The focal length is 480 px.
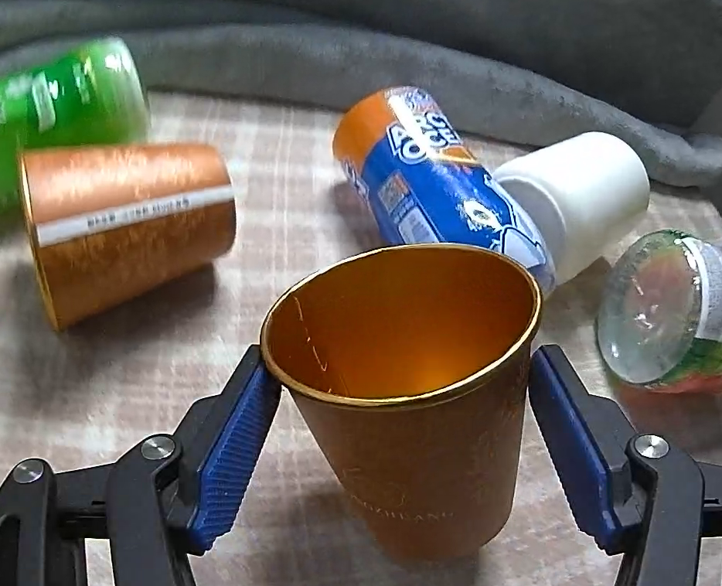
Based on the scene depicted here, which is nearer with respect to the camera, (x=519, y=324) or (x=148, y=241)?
(x=519, y=324)

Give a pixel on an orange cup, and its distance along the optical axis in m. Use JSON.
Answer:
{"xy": [415, 396], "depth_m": 0.087}

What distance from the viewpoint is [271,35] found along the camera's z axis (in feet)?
0.869

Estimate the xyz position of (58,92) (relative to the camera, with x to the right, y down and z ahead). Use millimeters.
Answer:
(-139, -83, 169)

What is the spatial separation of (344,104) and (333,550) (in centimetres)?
26.5

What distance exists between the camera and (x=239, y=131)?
27.1 cm

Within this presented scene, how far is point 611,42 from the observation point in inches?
12.61

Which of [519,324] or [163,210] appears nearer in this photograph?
[519,324]

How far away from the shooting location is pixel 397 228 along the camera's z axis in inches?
8.10

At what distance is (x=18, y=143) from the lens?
163mm

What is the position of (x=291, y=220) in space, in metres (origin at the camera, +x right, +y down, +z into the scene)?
(-0.036, -0.037, 0.241)

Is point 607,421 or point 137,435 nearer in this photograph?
point 607,421

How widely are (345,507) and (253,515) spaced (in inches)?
1.34

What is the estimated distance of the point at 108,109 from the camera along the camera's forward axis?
18.3 cm

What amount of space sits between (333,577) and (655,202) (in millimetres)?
384

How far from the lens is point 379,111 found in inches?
8.66

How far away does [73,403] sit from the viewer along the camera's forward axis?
15.7cm

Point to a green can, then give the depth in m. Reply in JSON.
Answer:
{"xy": [28, 126], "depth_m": 0.163}

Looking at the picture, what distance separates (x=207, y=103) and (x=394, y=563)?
27.4 centimetres
